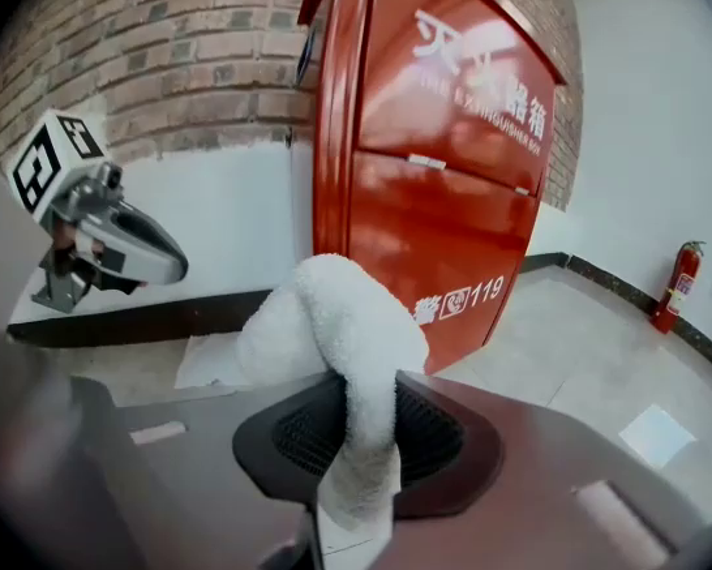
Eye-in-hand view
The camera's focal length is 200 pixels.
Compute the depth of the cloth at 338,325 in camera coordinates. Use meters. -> 0.098 m
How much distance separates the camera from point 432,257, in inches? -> 7.0 in
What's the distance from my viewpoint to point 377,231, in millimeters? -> 145 mm
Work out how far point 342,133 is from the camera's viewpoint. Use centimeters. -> 10.3 cm
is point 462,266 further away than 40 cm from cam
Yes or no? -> No
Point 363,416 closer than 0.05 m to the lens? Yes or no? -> No
